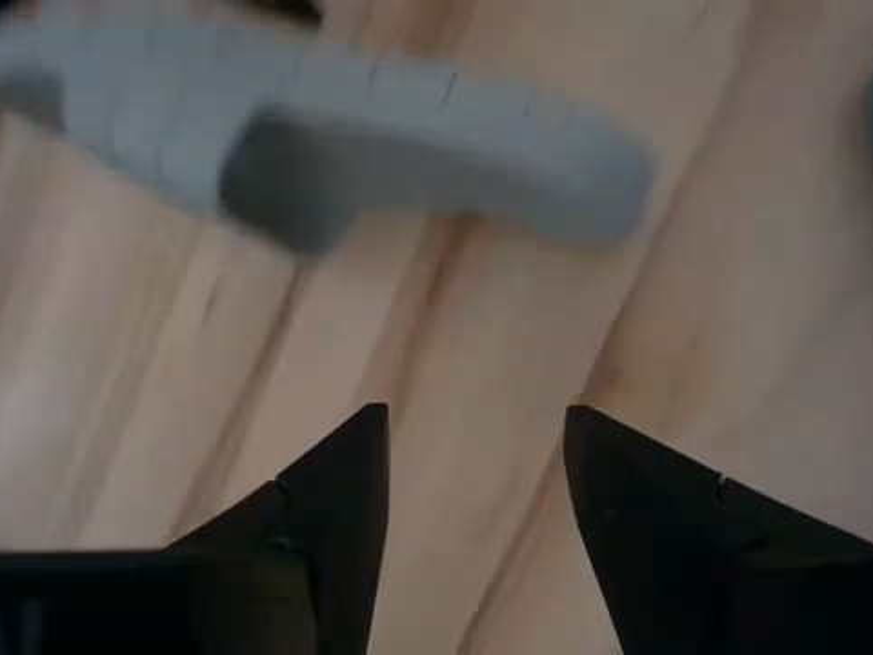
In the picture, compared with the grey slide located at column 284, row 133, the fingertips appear lower.
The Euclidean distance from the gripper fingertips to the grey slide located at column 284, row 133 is 0.13 meters.
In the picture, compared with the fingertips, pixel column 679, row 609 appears lower.
